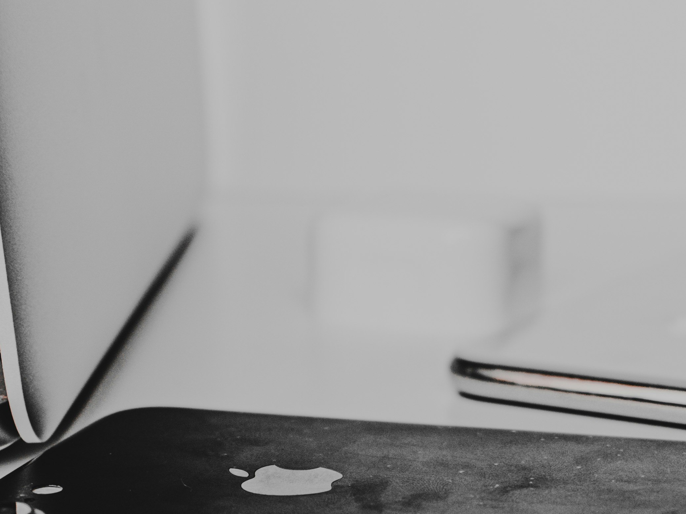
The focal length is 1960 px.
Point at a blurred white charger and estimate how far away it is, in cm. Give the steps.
Location: (426, 265)
Opposite edges: (311, 268), (539, 265)
Span in pixels = √((539 − 311)² + (268 − 265)²) = 228 px
Real span ≈ 5.8 cm
Depth = focal length × real span / span in pixels = 1960 × 5.8 / 228 = 49.9 cm
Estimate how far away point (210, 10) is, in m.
0.600
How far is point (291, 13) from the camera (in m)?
0.596
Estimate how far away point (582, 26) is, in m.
0.576
